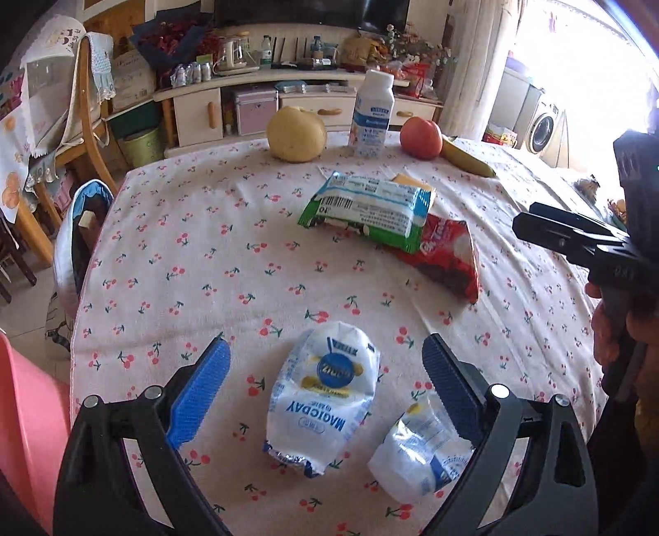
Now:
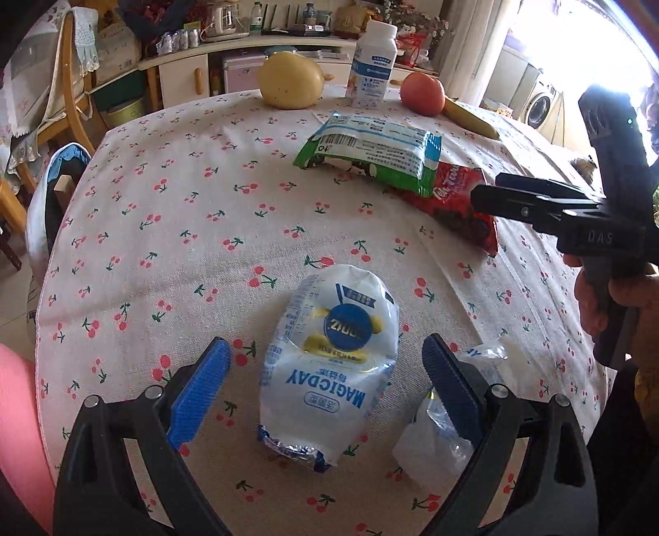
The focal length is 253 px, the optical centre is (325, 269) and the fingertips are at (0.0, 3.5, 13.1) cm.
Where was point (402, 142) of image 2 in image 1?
[393, 202]
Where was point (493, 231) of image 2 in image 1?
[474, 280]
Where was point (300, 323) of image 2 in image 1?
[299, 366]
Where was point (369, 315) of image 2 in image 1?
[352, 362]
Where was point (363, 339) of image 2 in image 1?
[347, 380]
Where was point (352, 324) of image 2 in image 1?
[339, 368]
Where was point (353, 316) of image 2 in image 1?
[339, 362]
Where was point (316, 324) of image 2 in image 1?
[311, 368]
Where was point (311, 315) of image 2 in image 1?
[307, 361]
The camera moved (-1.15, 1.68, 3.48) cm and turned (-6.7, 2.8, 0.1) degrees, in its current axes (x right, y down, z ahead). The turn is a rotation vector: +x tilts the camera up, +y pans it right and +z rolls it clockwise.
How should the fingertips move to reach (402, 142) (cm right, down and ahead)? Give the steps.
Match in image 1: (393, 202)
Lens distortion: too large to triangulate
Estimated depth ≈ 18.3 cm
Right of the camera ≈ 6.4 cm
Down from the camera ≈ -10.5 cm
From the fingertips = (right, down, depth) − fingertips = (6.4, -10.5, 18.3) − (0.0, 3.5, 13.1) = (6.4, -14.0, 5.2) cm
Between the fingers? no
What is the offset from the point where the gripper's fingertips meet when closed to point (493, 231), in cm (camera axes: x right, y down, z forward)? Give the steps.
Match in image 1: (474, 280)
Lens distortion: too large to triangulate
Estimated depth ≈ 16.5 cm
Right of the camera ≈ 13.2 cm
Down from the camera ≈ -3.0 cm
From the fingertips = (right, down, depth) − fingertips = (13.2, -3.0, 16.5) − (0.0, 3.5, 13.1) = (13.2, -6.5, 3.4) cm
Between the fingers? no
